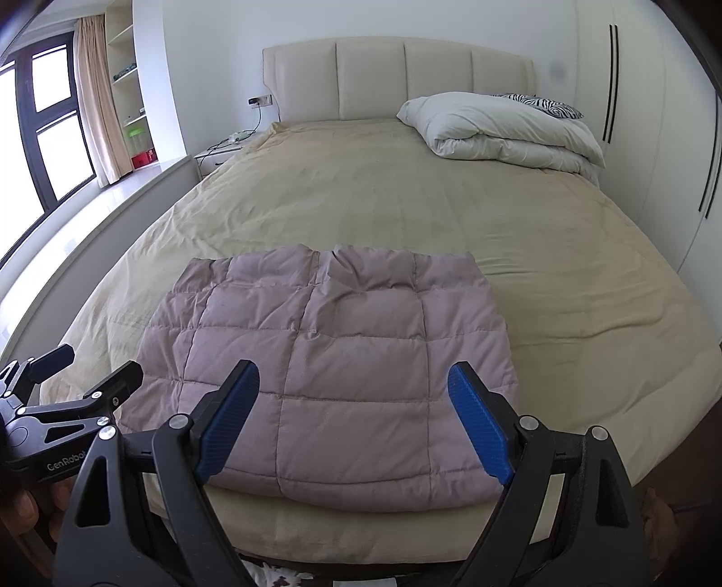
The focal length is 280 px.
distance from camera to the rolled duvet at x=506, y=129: 89 centimetres
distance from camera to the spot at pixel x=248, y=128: 211 centimetres
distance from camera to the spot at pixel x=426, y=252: 56 centimetres
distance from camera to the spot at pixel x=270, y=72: 161 centimetres
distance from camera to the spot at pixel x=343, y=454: 24 centimetres
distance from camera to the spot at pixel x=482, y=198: 74 centimetres
